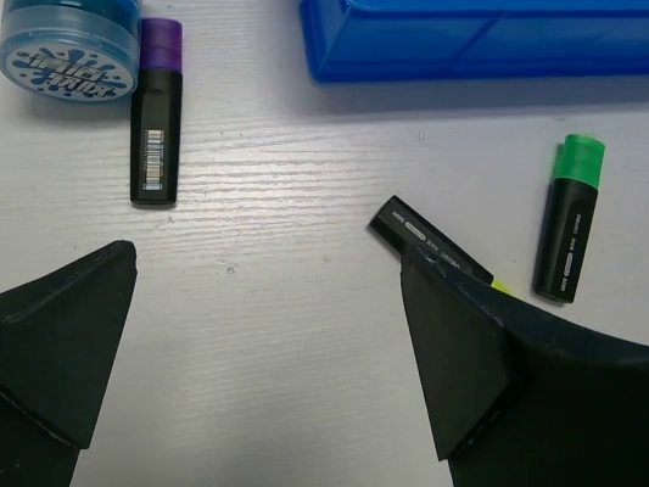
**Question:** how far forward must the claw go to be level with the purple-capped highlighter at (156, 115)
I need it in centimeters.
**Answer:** 11.5 cm.

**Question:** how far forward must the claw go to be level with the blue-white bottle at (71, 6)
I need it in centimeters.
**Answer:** 11.7 cm.

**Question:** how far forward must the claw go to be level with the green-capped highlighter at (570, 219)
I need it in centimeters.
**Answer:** 9.0 cm.

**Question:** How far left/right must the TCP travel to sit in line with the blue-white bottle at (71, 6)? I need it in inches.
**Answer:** Left 3.5 in.

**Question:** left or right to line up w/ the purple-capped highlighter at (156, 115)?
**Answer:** Left.

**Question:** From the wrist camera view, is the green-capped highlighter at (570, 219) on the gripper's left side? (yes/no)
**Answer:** No.

